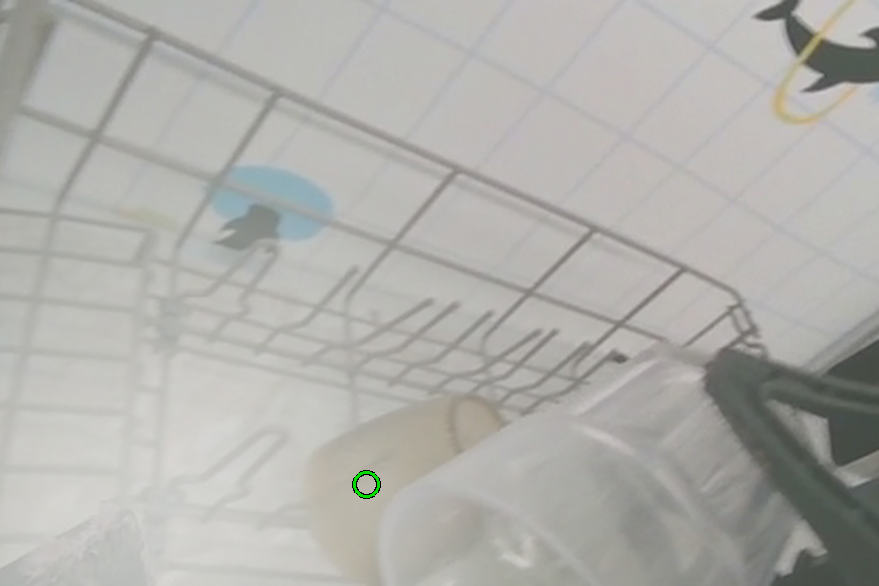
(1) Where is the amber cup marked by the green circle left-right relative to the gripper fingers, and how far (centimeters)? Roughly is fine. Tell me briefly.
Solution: Best guess: 7 cm left.
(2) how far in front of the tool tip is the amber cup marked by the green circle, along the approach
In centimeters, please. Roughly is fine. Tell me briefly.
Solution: About 20 cm.
